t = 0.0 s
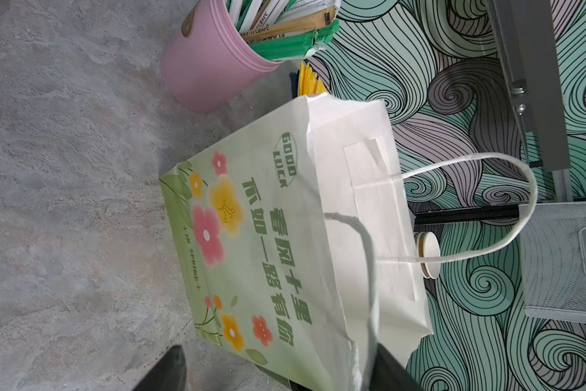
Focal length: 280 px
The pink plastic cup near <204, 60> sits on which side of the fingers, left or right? left
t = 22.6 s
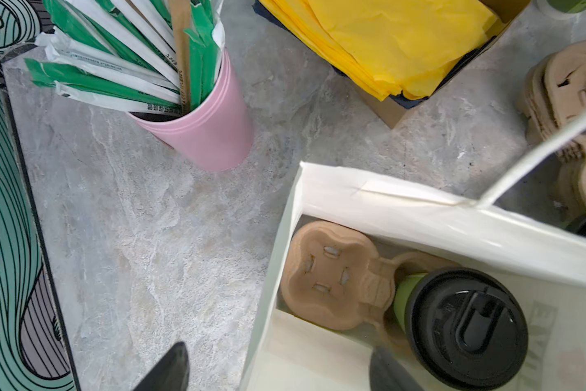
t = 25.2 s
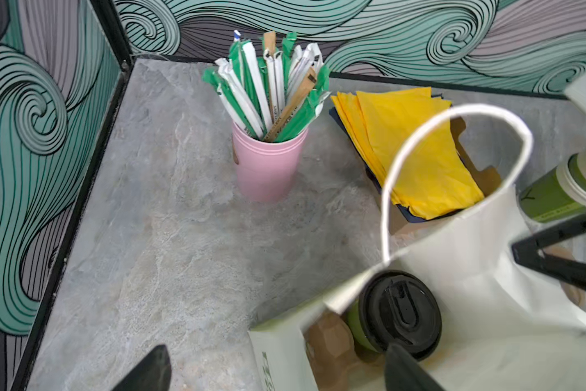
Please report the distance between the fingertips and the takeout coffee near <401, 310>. 23.6 centimetres
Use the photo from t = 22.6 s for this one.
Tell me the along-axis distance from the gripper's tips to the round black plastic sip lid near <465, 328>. 8.1 centimetres
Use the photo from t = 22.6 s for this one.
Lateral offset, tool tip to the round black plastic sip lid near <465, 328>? right 14.3 centimetres
